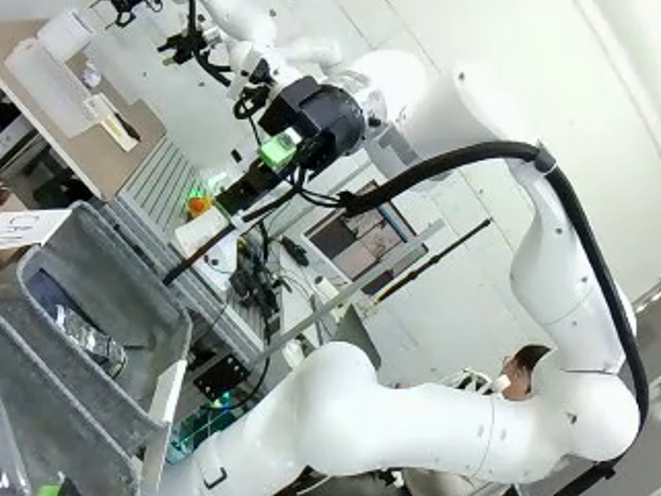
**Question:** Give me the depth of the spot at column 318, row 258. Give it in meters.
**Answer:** I'd estimate 2.867 meters.

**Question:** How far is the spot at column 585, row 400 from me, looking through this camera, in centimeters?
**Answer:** Roughly 85.0 centimeters from the viewpoint.

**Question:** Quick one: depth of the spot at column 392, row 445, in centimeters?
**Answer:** About 87.2 centimeters.

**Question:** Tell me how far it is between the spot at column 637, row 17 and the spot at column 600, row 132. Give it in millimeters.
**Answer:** Around 629 millimeters.

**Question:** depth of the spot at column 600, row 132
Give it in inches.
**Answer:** Its depth is about 132.6 inches.

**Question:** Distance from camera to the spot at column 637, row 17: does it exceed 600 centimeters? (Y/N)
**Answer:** N

